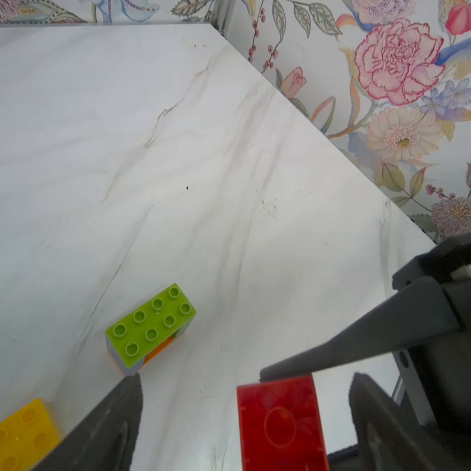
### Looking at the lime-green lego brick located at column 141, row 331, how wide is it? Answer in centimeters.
3.2

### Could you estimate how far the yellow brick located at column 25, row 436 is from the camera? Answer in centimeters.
17.2

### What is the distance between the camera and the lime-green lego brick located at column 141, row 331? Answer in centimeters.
21.1

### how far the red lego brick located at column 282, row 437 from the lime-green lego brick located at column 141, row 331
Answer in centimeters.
14.4

